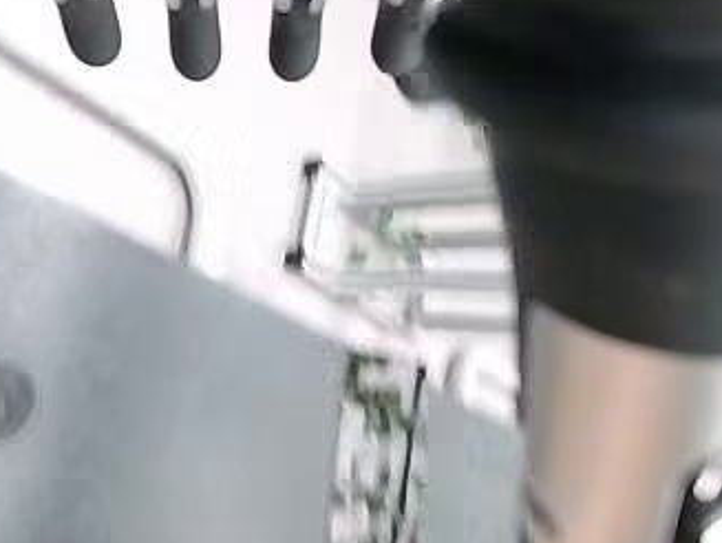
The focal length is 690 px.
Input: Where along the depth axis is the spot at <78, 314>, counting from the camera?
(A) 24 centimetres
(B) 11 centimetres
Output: (A) 24 centimetres
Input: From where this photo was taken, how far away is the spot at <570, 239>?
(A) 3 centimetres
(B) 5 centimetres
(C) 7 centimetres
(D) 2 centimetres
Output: (C) 7 centimetres
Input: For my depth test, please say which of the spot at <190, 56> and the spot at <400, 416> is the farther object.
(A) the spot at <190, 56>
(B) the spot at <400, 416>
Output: (B) the spot at <400, 416>
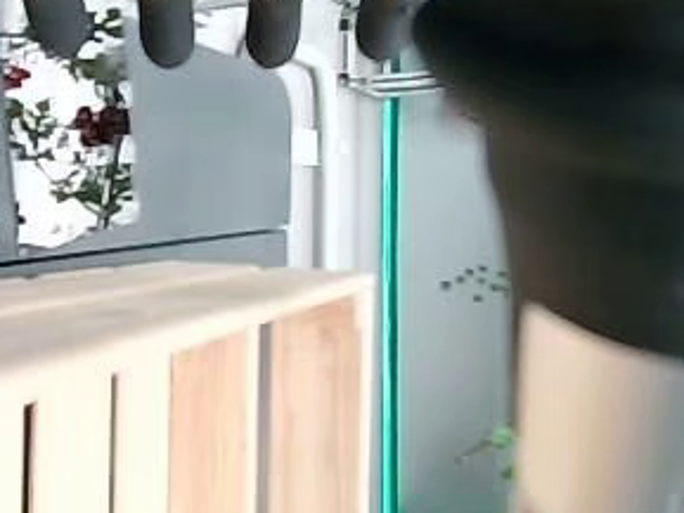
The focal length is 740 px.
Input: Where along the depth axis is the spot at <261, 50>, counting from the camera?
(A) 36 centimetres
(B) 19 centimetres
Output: (B) 19 centimetres
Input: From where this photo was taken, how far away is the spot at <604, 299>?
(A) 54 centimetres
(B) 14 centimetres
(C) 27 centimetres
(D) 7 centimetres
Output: (D) 7 centimetres
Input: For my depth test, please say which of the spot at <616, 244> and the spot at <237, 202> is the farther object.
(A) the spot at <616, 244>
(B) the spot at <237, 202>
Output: (B) the spot at <237, 202>
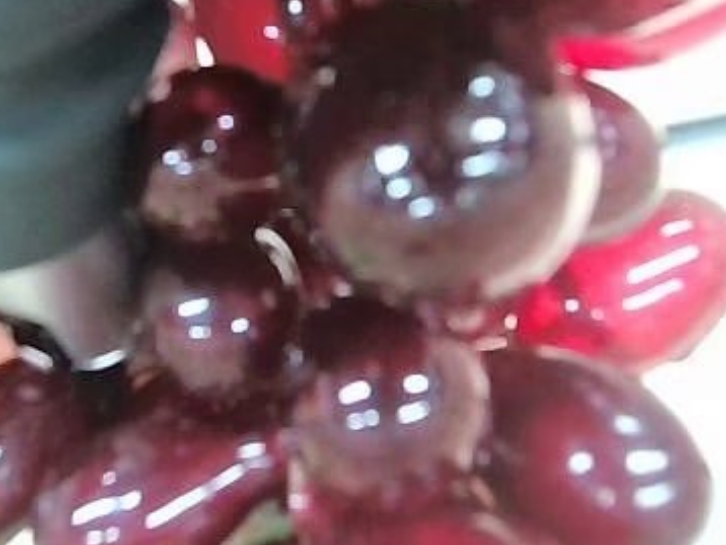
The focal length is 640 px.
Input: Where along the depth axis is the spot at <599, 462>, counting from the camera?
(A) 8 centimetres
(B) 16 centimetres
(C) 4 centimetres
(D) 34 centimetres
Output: (A) 8 centimetres
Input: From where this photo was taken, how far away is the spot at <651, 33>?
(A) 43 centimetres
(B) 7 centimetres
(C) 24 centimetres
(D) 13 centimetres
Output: (B) 7 centimetres
